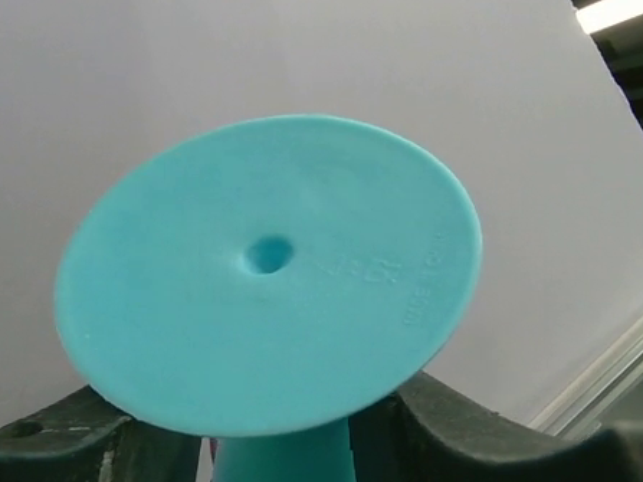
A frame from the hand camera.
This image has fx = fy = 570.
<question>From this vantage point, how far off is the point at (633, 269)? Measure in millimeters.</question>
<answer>around 708 millimeters</answer>
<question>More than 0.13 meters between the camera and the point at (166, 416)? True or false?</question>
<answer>false</answer>
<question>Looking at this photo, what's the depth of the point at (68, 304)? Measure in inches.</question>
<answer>around 3.9 inches</answer>
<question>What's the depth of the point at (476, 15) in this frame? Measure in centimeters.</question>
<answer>around 60.5 centimeters</answer>
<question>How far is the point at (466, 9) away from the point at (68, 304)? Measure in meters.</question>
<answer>around 0.596 meters</answer>
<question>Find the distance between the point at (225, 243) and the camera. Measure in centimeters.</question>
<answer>around 10.7 centimeters</answer>
